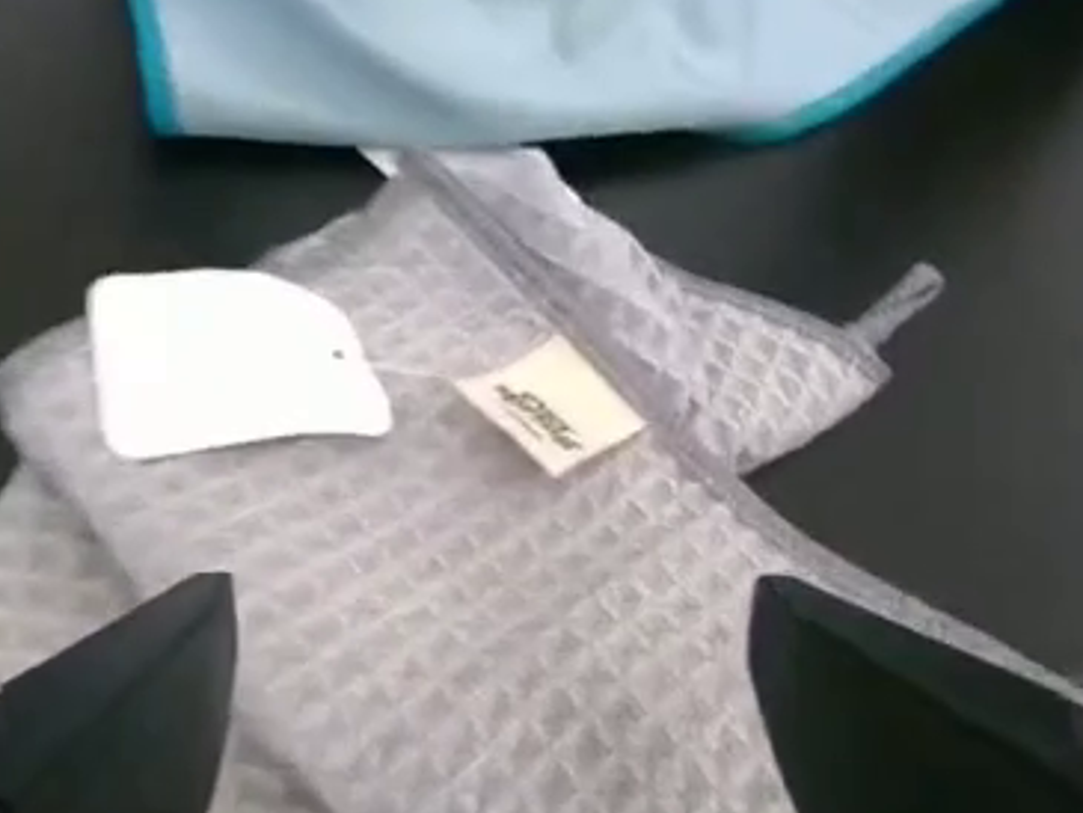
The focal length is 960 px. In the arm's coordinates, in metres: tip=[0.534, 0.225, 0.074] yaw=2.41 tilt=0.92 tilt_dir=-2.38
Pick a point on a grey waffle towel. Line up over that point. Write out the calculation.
Grey waffle towel: at (464, 648)
Where the gripper would land: (451, 714)
Offset right in the picture ≈ 0.002 m
Offset up in the picture ≈ 0.010 m
Picture right, in the arm's axes = (cos(yaw), sin(yaw)) = (cos(2.41), sin(2.41)) = (-0.744, 0.668)
Picture up, in the arm's axes = (-sin(yaw), cos(yaw)) = (-0.668, -0.744)
Move = offset right × picture right + offset up × picture up = 0.002 × (-0.744, 0.668) + 0.010 × (-0.668, -0.744) = (-0.008, -0.006) m
Goal = tip + move = (0.534, 0.225) + (-0.008, -0.006) = (0.526, 0.219) m
Distance to move = √((-0.008)² + (-0.006)²) = 0.010 m
Already lined up (within 0.02 m)? 0.010 < 0.02, so yes
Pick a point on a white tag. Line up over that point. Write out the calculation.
White tag: at (232, 369)
Where the gripper would land: (451, 714)
Offset right in the picture ≈ -0.038 m
Offset up in the picture ≈ 0.056 m
Picture right, in the arm's axes = (cos(yaw), sin(yaw)) = (cos(2.41), sin(2.41)) = (-0.744, 0.668)
Picture up, in the arm's axes = (-sin(yaw), cos(yaw)) = (-0.668, -0.744)
Move = offset right × picture right + offset up × picture up = -0.038 × (-0.744, 0.668) + 0.056 × (-0.668, -0.744) = (-0.009, -0.067) m
Goal = tip + move = (0.534, 0.225) + (-0.009, -0.067) = (0.525, 0.158) m
Distance to move = √((-0.009)² + (-0.067)²) = 0.068 m
Already lined up (within 0.02 m)? 0.068 ≥ 0.02, so no
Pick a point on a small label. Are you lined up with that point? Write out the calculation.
Small label: at (535, 405)
Where the gripper would land: (451, 714)
Offset right in the picture ≈ 0.016 m
Offset up in the picture ≈ 0.056 m
Picture right, in the arm's axes = (cos(yaw), sin(yaw)) = (cos(2.41), sin(2.41)) = (-0.744, 0.668)
Picture up, in the arm's axes = (-sin(yaw), cos(yaw)) = (-0.668, -0.744)
Move = offset right × picture right + offset up × picture up = 0.016 × (-0.744, 0.668) + 0.056 × (-0.668, -0.744) = (-0.049, -0.031) m
Goal = tip + move = (0.534, 0.225) + (-0.049, -0.031) = (0.485, 0.194) m
Distance to move = √((-0.049)² + (-0.031)²) = 0.058 m
Lined up (within 0.02 m)? 0.058 ≥ 0.02, so no
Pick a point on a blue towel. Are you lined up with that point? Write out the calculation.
Blue towel: at (597, 16)
Where the gripper would land: (451, 714)
Offset right in the picture ≈ 0.043 m
Offset up in the picture ≈ 0.188 m
Picture right, in the arm's axes = (cos(yaw), sin(yaw)) = (cos(2.41), sin(2.41)) = (-0.744, 0.668)
Picture up, in the arm's axes = (-sin(yaw), cos(yaw)) = (-0.668, -0.744)
Move = offset right × picture right + offset up × picture up = 0.043 × (-0.744, 0.668) + 0.188 × (-0.668, -0.744) = (-0.158, -0.111) m
Goal = tip + move = (0.534, 0.225) + (-0.158, -0.111) = (0.376, 0.114) m
Distance to move = √((-0.158)² + (-0.111)²) = 0.193 m
Lined up (within 0.02 m)? 0.193 ≥ 0.02, so no
